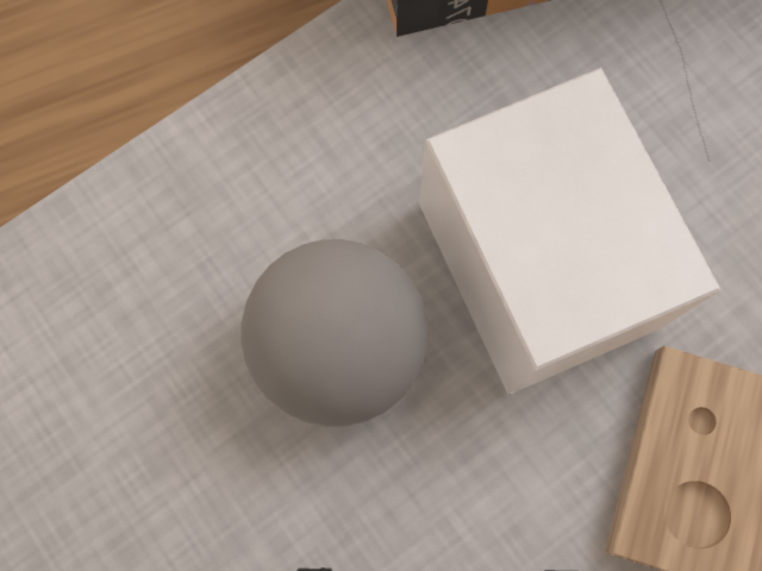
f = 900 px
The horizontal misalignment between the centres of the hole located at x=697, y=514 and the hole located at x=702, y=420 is 0.028 m.
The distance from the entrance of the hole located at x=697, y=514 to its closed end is 0.004 m.
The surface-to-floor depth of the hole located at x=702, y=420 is 0.003 m.
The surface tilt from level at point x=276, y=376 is 51 deg.
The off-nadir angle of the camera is 13 deg.
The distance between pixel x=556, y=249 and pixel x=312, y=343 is 0.070 m.
